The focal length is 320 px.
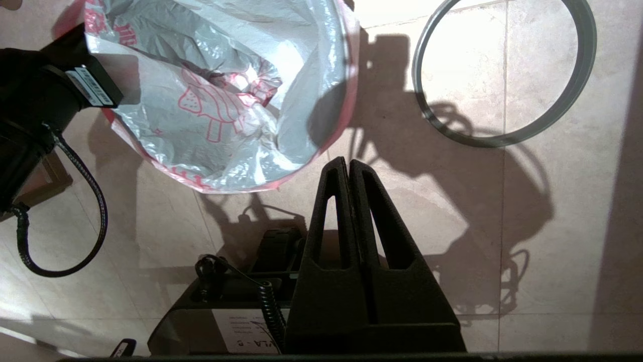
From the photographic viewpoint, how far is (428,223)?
2.074 feet

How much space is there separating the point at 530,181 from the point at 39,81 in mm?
684

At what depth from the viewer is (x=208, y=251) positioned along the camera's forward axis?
2.509 feet

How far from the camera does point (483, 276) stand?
661 millimetres

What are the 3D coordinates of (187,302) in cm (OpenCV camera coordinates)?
(-20.6, 18.3, 48.9)

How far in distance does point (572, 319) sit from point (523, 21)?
0.602 meters

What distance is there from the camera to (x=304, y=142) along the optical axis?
1.068 feet

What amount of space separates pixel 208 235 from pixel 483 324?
25.61 inches

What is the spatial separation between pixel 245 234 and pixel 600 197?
681 mm

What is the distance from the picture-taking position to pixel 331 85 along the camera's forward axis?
11.64 inches

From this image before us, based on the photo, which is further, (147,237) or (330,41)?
(147,237)

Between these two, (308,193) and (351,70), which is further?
(308,193)

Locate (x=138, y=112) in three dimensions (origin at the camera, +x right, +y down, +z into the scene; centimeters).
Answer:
(-20.4, -7.8, 35.6)

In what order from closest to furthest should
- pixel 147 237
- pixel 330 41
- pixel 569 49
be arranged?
pixel 330 41
pixel 569 49
pixel 147 237

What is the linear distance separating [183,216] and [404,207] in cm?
48.6

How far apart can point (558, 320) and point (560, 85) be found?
1.619 feet

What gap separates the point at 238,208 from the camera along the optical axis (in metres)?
0.693

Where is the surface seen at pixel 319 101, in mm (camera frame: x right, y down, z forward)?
(-3, -77, 309)

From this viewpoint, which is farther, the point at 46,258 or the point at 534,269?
the point at 46,258

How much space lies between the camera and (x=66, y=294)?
945 millimetres

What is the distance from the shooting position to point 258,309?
45.3cm

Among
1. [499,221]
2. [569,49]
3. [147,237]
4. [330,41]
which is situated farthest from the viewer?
[147,237]

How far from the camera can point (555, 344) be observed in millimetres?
702
